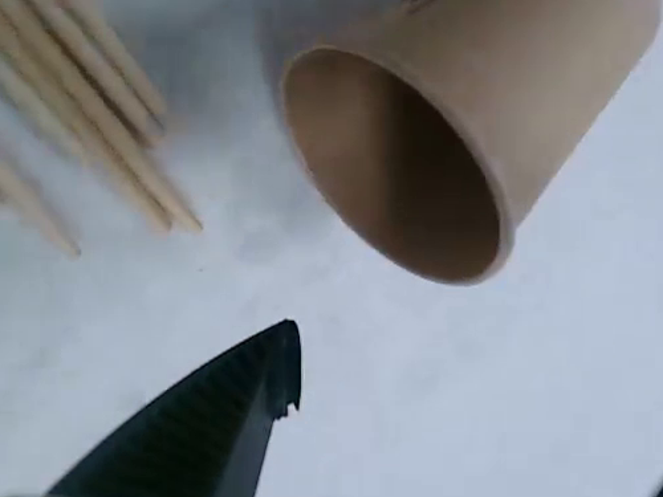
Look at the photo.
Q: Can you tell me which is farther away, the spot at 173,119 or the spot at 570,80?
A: spot at 173,119
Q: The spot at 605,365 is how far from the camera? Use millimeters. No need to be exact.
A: 269
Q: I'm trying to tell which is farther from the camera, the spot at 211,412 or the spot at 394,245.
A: spot at 394,245
